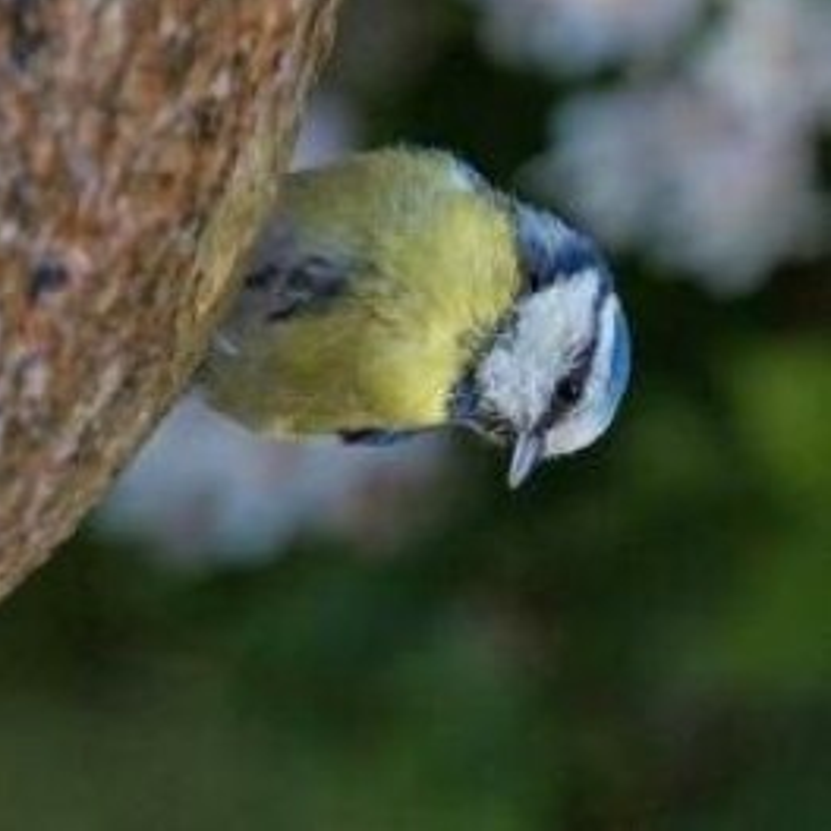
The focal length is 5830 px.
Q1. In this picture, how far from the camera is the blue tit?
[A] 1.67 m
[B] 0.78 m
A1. [B]

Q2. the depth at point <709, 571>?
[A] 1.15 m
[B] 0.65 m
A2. [A]

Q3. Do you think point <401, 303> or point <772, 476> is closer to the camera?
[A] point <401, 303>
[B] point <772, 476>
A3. [A]

